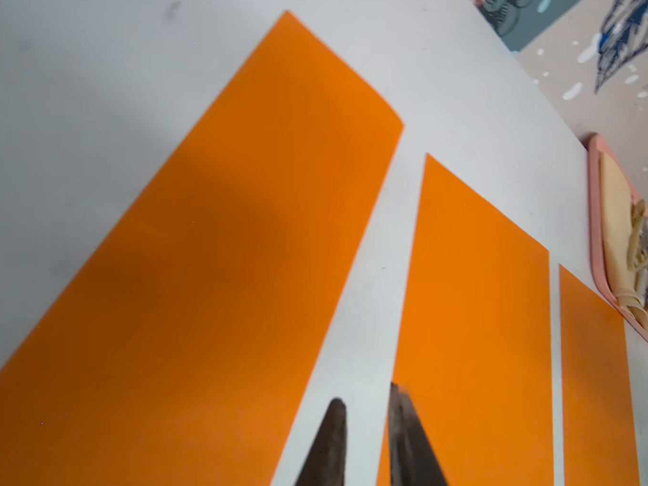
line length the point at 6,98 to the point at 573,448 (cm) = 45.4
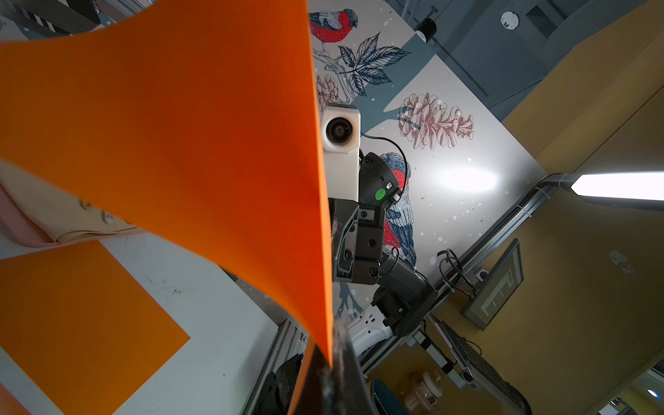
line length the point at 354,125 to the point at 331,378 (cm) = 13.4
